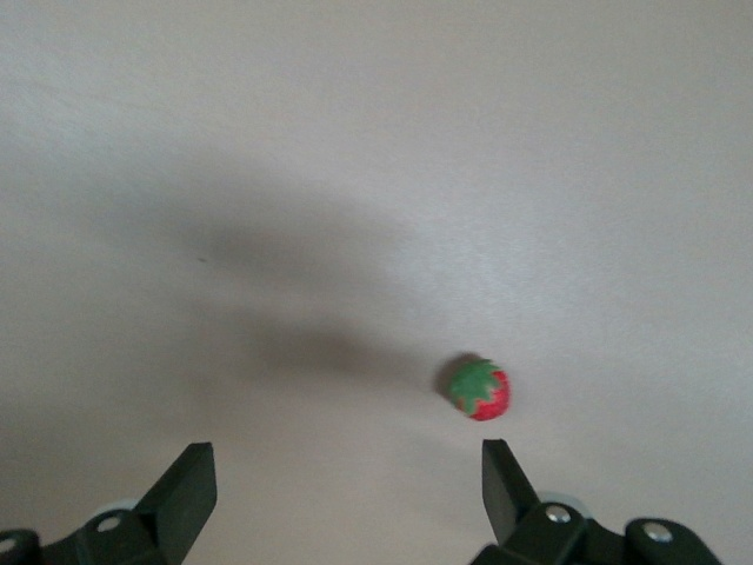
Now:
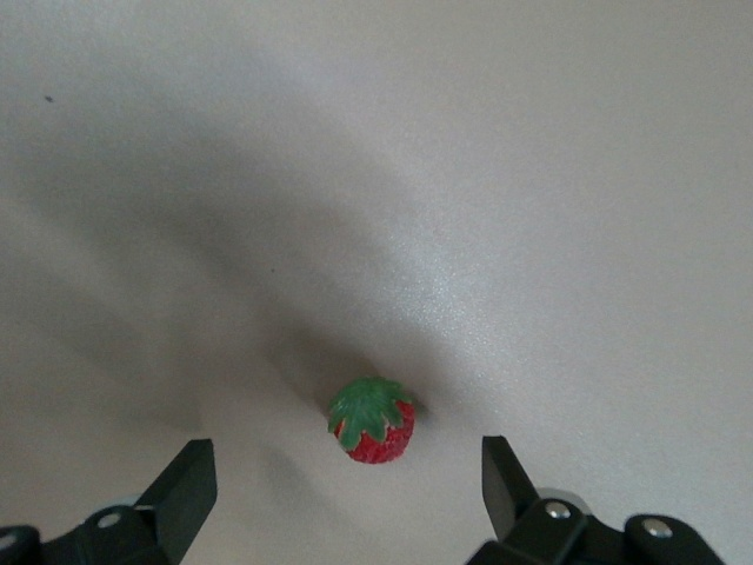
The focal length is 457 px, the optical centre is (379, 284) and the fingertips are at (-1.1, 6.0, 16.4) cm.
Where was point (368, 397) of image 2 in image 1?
[472, 376]
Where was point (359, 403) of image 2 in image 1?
[467, 382]
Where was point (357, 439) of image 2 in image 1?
[474, 406]
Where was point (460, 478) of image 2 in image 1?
[556, 412]
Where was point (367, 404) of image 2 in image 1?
[473, 380]
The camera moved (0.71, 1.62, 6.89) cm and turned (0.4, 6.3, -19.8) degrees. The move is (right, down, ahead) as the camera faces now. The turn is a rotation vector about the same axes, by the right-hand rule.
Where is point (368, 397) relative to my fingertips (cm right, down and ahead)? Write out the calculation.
Match in image 1: (472, 376)
Lens distortion: small
With the camera's turn undone = (472, 376) rotated by (-0.4, -6.3, 19.8) degrees = (385, 395)
Disparity in x = 385 - 368 = 17 px
Pixels from centre = 385 - 379 = 6 px
Depth = (focal length × move right - pixels from centre × move ahead) / disparity = (457 × 0.71 - 6 × 6.89) / 17 = (324.47 - 41.34) / 17 = 283.13 / 17 = 16.7 cm
Right of the camera = (x - centre x) × depth / focal length = (368 - 379) × 16.7 / 457 = -0.4 cm
Down from the camera = (y - centre y) × depth / focal length = (397 - 284) × 16.7 / 457 = 4.1 cm
From the fingertips = (right, down, depth) - fingertips = (-0.4, 4.1, 16.7) - (-1.1, 6.0, 16.4) = (0.7, -1.9, 0.3) cm
Would closing now pinch that exact spot? no
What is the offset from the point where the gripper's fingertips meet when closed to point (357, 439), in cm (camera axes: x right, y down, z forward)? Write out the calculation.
Match in image 1: (474, 406)
Lens distortion: small
With the camera's turn undone = (474, 406) rotated by (-0.4, -6.3, 19.8) degrees = (377, 424)
Disparity in x = 377 - 357 = 20 px
Pixels from centre = 377 - 379 = -2 px
Depth = (focal length × move right - pixels from centre × move ahead) / disparity = (457 × 0.71 - (-2) × 6.89) / 20 = (324.47 - (-13.78)) / 20 = 338.25 / 20 = 16.9 cm
Right of the camera = (x - centre x) × depth / focal length = (357 - 379) × 16.9 / 457 = -0.8 cm
Down from the camera = (y - centre y) × depth / focal length = (439 - 284) × 16.9 / 457 = 5.7 cm
From the fingertips = (right, down, depth) - fingertips = (-0.8, 5.7, 16.9) - (-1.1, 6.0, 16.4) = (0.3, -0.3, 0.5) cm
Would closing now pinch that exact spot? maybe
